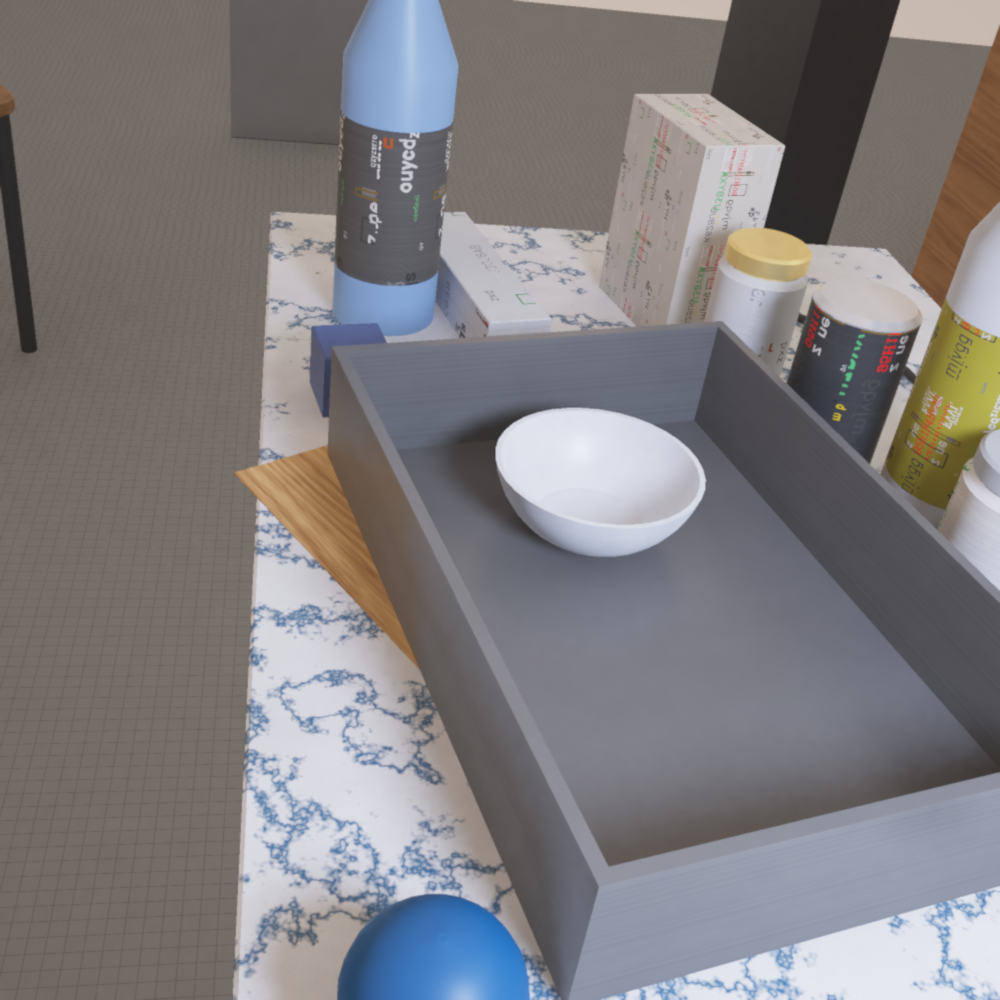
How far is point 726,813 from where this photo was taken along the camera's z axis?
0.531 metres

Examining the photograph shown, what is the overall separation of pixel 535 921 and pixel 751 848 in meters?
0.097

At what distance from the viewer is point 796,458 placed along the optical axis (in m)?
0.703

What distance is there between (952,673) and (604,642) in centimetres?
17.5

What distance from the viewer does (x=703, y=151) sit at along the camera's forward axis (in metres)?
0.806

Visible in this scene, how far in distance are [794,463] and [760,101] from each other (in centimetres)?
118.4

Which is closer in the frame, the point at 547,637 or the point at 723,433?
the point at 547,637

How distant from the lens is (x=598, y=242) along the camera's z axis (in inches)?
41.30

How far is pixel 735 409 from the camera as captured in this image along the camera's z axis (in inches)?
29.91

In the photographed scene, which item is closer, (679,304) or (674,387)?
(674,387)

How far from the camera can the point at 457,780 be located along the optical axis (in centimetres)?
53.3

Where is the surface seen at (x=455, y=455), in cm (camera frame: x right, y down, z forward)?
(-2.8, -2.8, 73.9)

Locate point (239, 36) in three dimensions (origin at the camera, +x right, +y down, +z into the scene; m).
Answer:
(-0.661, -1.175, 3.008)

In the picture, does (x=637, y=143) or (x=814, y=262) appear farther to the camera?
(x=814, y=262)

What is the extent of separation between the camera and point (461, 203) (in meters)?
2.981

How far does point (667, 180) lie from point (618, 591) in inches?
13.80

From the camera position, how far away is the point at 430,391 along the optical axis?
2.360ft
